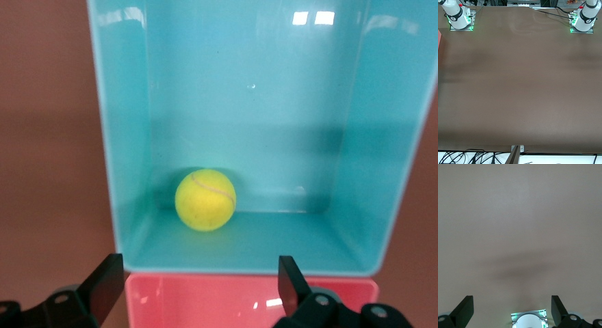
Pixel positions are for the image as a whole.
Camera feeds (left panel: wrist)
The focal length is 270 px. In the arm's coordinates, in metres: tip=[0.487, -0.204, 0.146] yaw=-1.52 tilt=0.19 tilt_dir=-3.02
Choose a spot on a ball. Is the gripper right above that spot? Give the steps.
Ball: at (205, 199)
Where the gripper would land: (207, 191)
Offset right in the picture ≈ -0.001 m
Offset up in the picture ≈ -0.007 m
Picture right, in the arm's axes = (cos(yaw), sin(yaw)) = (cos(-1.52), sin(-1.52)) = (0.051, -0.999)
Picture up, in the arm's axes = (-sin(yaw), cos(yaw)) = (0.999, 0.051)
Move = offset right * picture right + offset up * picture up = -0.001 * (0.051, -0.999) + (-0.007) * (0.999, 0.051) = (-0.007, 0.001) m
Target = tip + move = (0.487, -0.204) + (-0.007, 0.001) = (0.480, -0.203) m
Distance to move = sqrt((-0.007)^2 + 0.001^2) = 0.007 m
Lined up (within 0.02 m)? 0.007 < 0.02, so yes
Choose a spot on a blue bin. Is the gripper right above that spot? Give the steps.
Blue bin: at (123, 137)
Where the gripper would land: (207, 191)
Offset right in the picture ≈ -0.069 m
Offset up in the picture ≈ 0.063 m
Picture right, in the arm's axes = (cos(yaw), sin(yaw)) = (cos(-1.52), sin(-1.52)) = (0.051, -0.999)
Picture up, in the arm's axes = (-sin(yaw), cos(yaw)) = (0.999, 0.051)
Move = offset right * picture right + offset up * picture up = -0.069 * (0.051, -0.999) + 0.063 * (0.999, 0.051) = (0.059, 0.072) m
Target = tip + move = (0.487, -0.204) + (0.059, 0.072) = (0.546, -0.132) m
Distance to move = sqrt(0.059^2 + 0.072^2) = 0.093 m
Lined up (within 0.02 m)? 0.093 >= 0.02, so no
